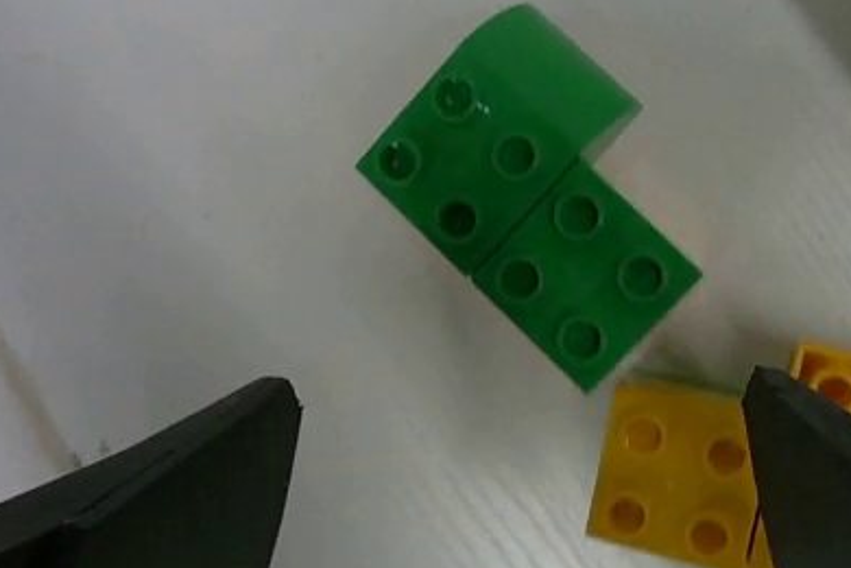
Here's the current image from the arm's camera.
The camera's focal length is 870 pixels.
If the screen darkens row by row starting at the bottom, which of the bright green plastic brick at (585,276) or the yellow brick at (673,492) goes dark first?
the yellow brick
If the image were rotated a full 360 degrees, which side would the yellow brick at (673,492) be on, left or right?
right
